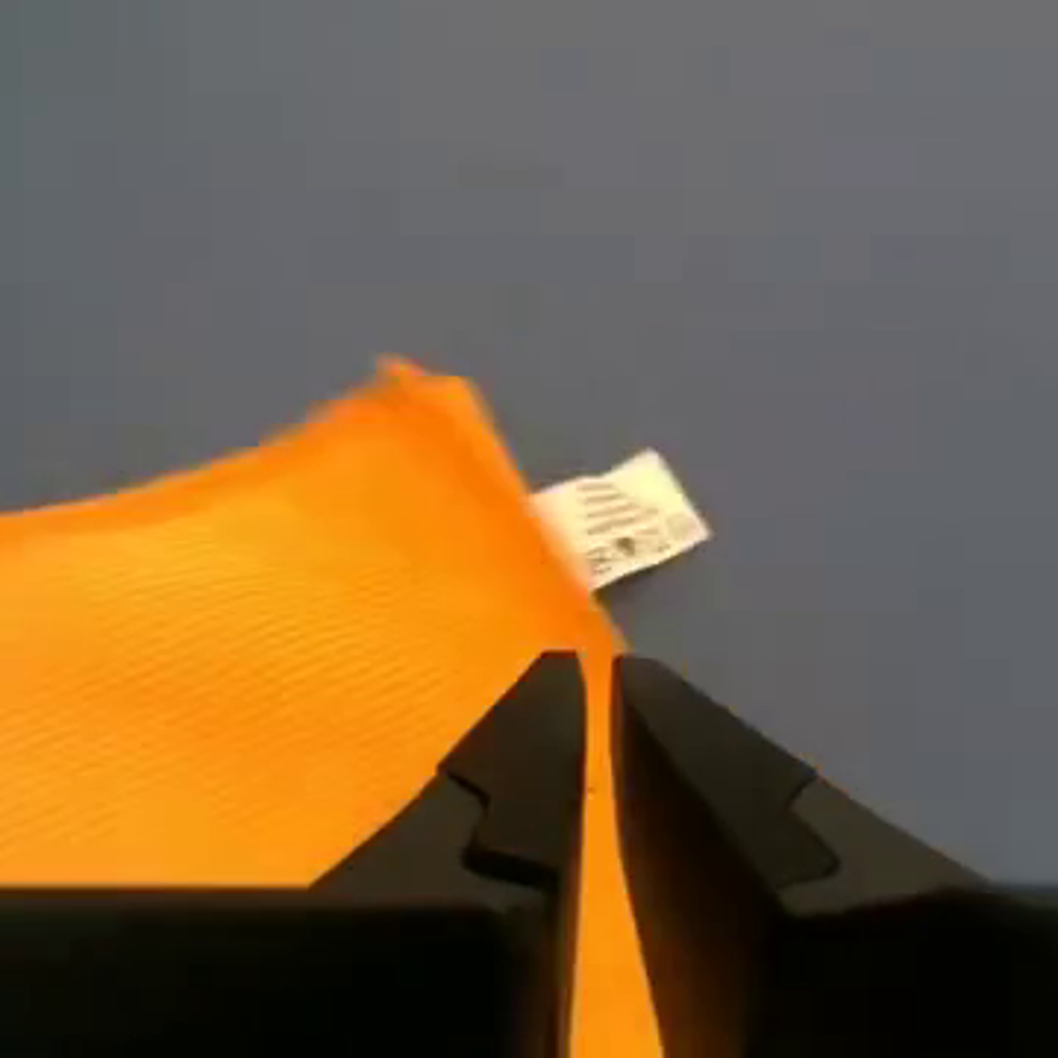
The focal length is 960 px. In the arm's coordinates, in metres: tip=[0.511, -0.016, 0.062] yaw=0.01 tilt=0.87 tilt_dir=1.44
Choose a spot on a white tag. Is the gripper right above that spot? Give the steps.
White tag: at (621, 515)
Where the gripper would land: (503, 814)
Gap right in the image ≈ 0.024 m
Gap up in the image ≈ 0.060 m
Image right, in the arm's axes = (cos(yaw), sin(yaw)) = (cos(0.01), sin(0.01)) = (1.000, 0.010)
Image up, in the arm's axes = (-sin(yaw), cos(yaw)) = (-0.010, 1.000)
Move = gap right · image right + gap up · image up = 0.024 · (1.000, 0.010) + 0.060 · (-0.010, 1.000) = (0.023, 0.060) m
Target = tip + move = (0.511, -0.016) + (0.023, 0.060) = (0.534, 0.044) m
Length of the move = √(0.023² + 0.060²) = 0.064 m
Lined up (within 0.02 m)? 0.064 ≥ 0.02, so no
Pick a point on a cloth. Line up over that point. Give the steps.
Cloth: at (130, 689)
Where the gripper would land: (503, 814)
Gap right in the image ≈ -0.063 m
Gap up in the image ≈ 0.017 m
Image right, in the arm's axes = (cos(yaw), sin(yaw)) = (cos(0.01), sin(0.01)) = (1.000, 0.010)
Image up, in the arm's axes = (-sin(yaw), cos(yaw)) = (-0.010, 1.000)
Move = gap right · image right + gap up · image up = -0.063 · (1.000, 0.010) + 0.017 · (-0.010, 1.000) = (-0.063, 0.016) m
Target = tip + move = (0.511, -0.016) + (-0.063, 0.016) = (0.448, 0.000) m
Length of the move = √((-0.063)² + 0.016²) = 0.065 m
Lined up before moving (within 0.02 m)? 0.065 ≥ 0.02, so no
